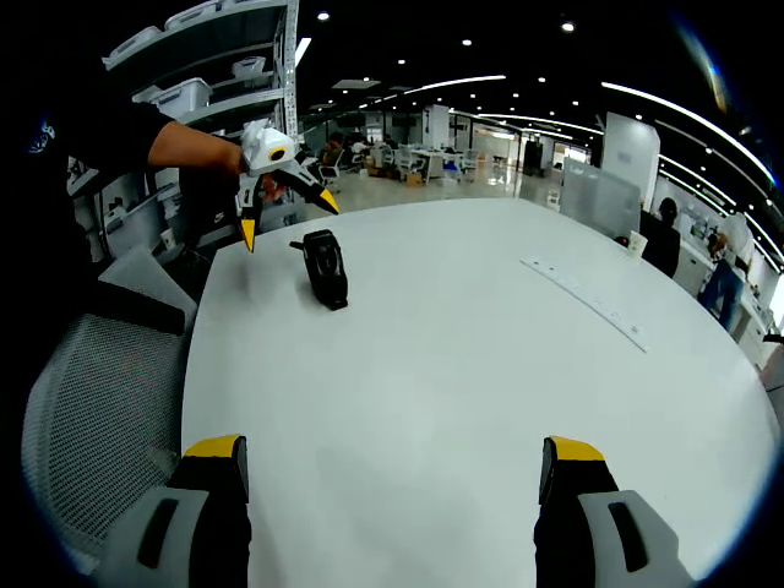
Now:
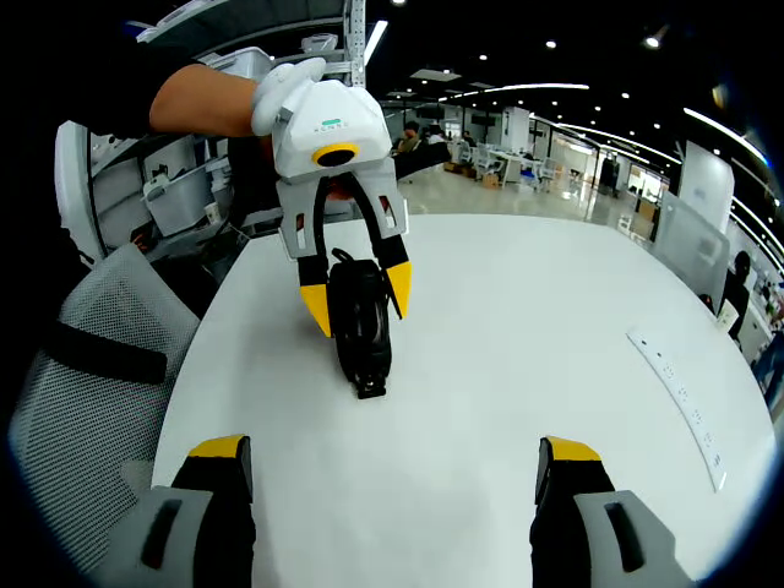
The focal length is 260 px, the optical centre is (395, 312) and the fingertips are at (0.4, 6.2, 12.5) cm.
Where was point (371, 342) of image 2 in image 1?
[335, 273]
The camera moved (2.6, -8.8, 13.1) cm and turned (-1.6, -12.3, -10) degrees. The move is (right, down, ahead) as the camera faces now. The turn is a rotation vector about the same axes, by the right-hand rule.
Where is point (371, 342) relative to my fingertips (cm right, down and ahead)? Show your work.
Same point in image 1: (335, 273)
Lens distortion: small
Without the rotation = (335, 273) rotated by (1.6, 12.3, 10) degrees = (400, 262)
Parallax in y = 262 − 342 = -80 px
Pixels from centre = 262 − 312 = -50 px
Depth = (focal length × move down − pixels from centre × move ahead) ÷ parallax = (260 × (-8.8) − (-50) × 13.1) ÷ (-80) = (-2288 − (-655)) ÷ (-80) = -1633 ÷ (-80) = 20.4 cm
Right of the camera = (x − centre x) × depth ÷ focal length = (371 − 395) × 20.4 ÷ 260 = -1.9 cm
Down from the camera = (y − centre y) × depth ÷ focal length = (342 − 312) × 20.4 ÷ 260 = 2.4 cm
Offset = (right, down, depth) − fingertips = (-1.9, 2.4, 20.4) − (0.4, 6.2, 12.5) = (-2.3, -3.8, 7.9) cm
Would the fingertips close on that exact spot? no
